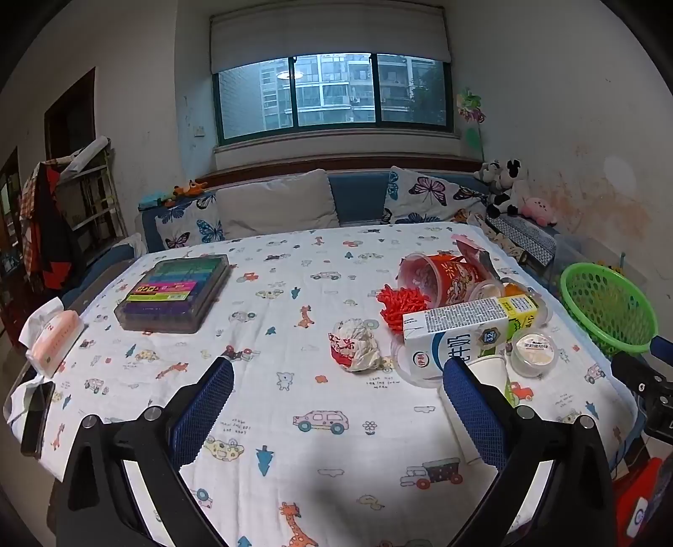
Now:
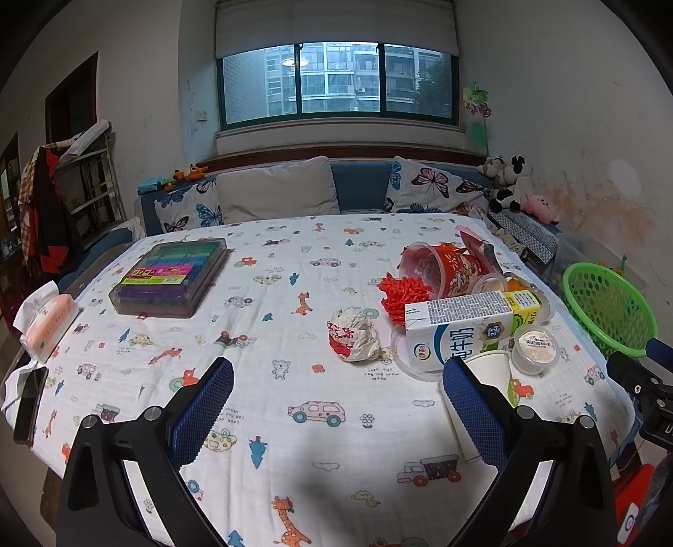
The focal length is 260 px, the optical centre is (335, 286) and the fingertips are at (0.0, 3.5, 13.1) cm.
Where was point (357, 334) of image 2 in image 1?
[358, 344]
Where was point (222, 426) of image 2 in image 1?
[230, 436]
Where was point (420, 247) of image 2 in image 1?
[417, 257]
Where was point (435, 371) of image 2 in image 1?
[434, 377]
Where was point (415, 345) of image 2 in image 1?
[414, 353]
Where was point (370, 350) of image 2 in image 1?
[371, 359]
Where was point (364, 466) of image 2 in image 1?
[368, 471]
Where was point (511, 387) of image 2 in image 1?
[509, 390]
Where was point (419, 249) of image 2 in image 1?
[416, 260]
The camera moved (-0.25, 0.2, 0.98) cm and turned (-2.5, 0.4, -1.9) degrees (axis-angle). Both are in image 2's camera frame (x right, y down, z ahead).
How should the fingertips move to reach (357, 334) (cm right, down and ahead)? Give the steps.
Same point in image 1: (358, 344)
Lens distortion: small
Without the rotation = (358, 344) rotated by (2.5, -0.4, 1.9) degrees = (354, 333)
Shift in x = 354 - 357 = -3 px, too small to triangulate
Depth by eye: about 25.6 cm
Right of the camera = (x - centre x) * depth / focal length = (357 - 335) * 25.6 / 260 = 2.2 cm
Down from the camera = (y - centre y) * depth / focal length = (334 - 286) * 25.6 / 260 = 4.7 cm
From the fingertips = (right, down, depth) - fingertips = (2.2, 4.7, 25.6) - (0.0, 3.5, 13.1) = (2.2, 1.2, 12.5) cm
Is that point where the fingertips would close? no
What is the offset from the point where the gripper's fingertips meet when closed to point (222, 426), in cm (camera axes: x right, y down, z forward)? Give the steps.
Same point in image 1: (230, 436)
Lens distortion: too large to triangulate
Depth by eye: about 20.8 cm
Right of the camera: about -10.9 cm
Down from the camera: about 13.5 cm
From the fingertips = (right, down, depth) - fingertips = (-10.9, 13.5, 20.8) - (0.0, 3.5, 13.1) = (-10.9, 10.0, 7.7) cm
Is that point where the fingertips would close? no
